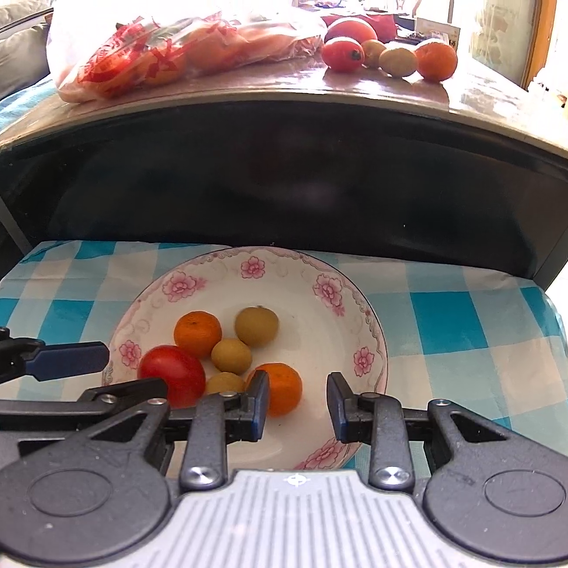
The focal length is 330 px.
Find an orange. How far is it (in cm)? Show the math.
Pixel: (197, 330)
Endpoints: (178, 319), (216, 343)
Size in pixels = √((216 − 178)² + (343 − 319)²) = 45 px
Real size ≈ 3.0 cm
Depth = focal length × real size / size in pixels = 330 × 3.0 / 45 = 22.0 cm
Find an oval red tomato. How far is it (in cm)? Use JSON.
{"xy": [342, 54], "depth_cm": 17.3}
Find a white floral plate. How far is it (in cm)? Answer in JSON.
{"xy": [328, 328], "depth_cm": 22.2}
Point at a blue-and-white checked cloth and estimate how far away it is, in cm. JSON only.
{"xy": [479, 338], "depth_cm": 22.1}
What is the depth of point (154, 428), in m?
0.07
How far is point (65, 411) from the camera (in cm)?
8.7
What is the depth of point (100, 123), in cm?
17.8
